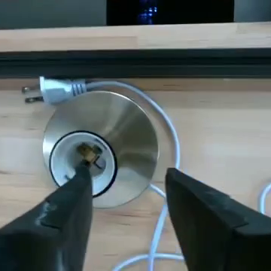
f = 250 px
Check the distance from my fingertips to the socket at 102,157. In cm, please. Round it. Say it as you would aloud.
Ten centimetres.
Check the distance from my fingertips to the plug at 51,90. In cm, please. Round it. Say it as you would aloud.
Twelve centimetres.
